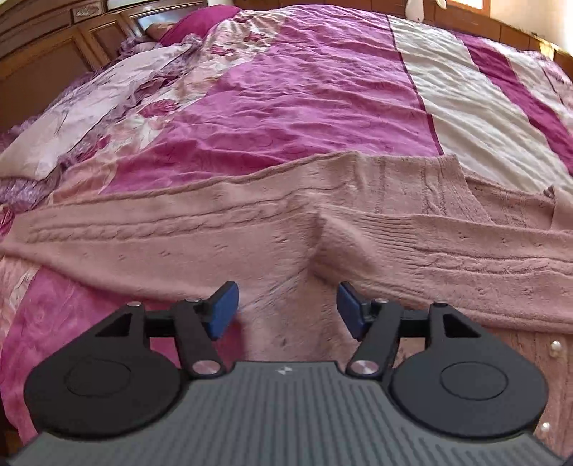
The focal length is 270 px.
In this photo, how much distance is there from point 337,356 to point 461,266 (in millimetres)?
129

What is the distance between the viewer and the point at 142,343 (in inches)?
2.58

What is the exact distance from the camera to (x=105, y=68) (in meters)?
0.722

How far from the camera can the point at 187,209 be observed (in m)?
0.258

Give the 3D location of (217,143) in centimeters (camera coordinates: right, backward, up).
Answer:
(-9.5, -35.0, 11.1)

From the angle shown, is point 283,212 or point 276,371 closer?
point 276,371

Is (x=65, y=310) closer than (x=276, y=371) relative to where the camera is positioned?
No

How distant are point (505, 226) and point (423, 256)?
11.2 cm

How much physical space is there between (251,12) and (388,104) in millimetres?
1192

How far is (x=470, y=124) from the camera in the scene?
13.84 inches

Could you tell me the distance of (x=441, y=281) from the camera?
180 mm

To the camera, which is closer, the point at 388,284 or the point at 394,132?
the point at 388,284

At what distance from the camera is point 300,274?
0.195 metres

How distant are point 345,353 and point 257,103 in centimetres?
42.3

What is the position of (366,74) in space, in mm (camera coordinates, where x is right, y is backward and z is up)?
(185, -525, 344)

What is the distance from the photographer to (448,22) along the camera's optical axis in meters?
1.449

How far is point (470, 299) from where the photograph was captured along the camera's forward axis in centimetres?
16.6

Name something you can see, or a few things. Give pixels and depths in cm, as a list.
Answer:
- pink cardigan [200, 243]: 22.5 cm
